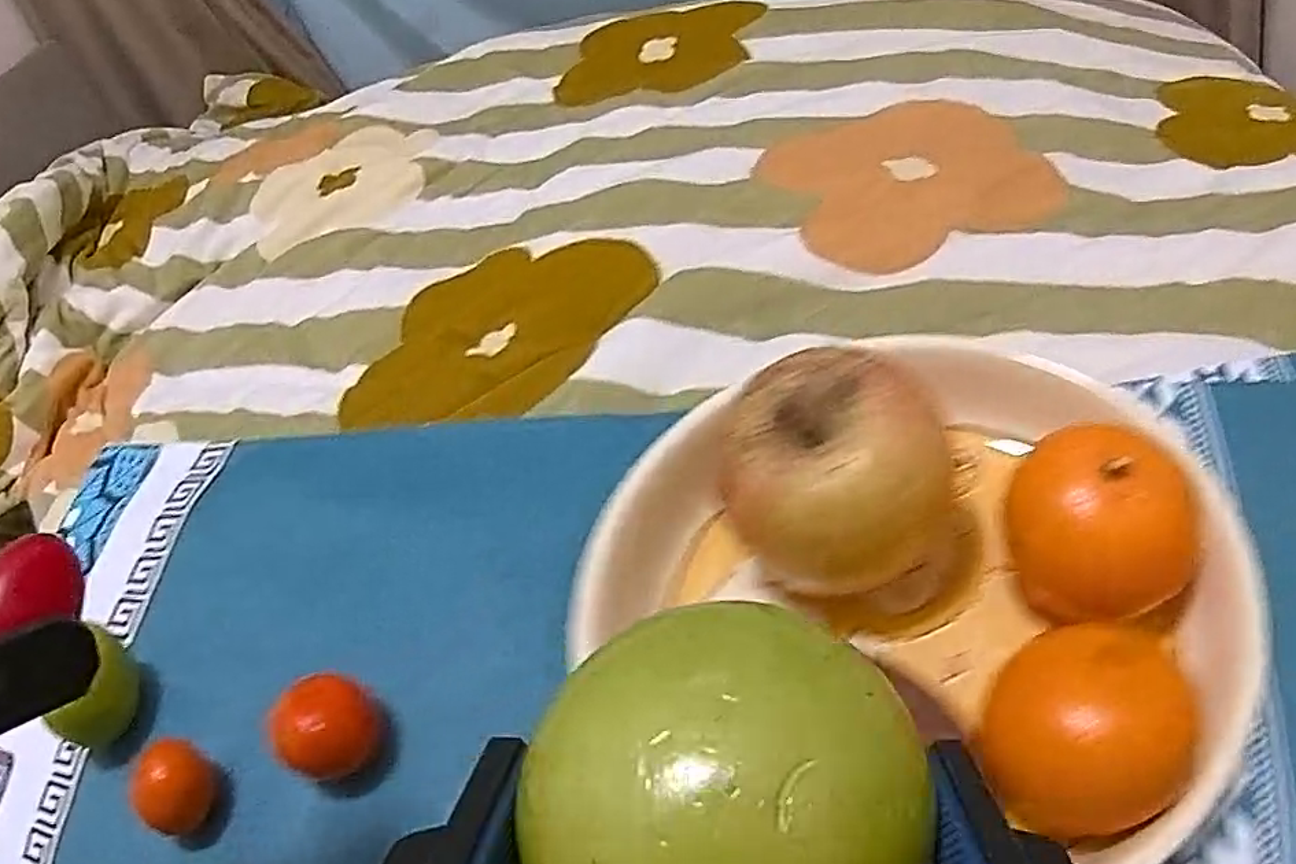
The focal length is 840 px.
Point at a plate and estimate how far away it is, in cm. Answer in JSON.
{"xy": [654, 549], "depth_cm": 27.0}
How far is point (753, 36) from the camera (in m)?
0.91
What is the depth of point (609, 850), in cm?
8.9
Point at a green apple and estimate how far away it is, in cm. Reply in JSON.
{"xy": [723, 809], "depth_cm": 8.9}
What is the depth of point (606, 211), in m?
0.75
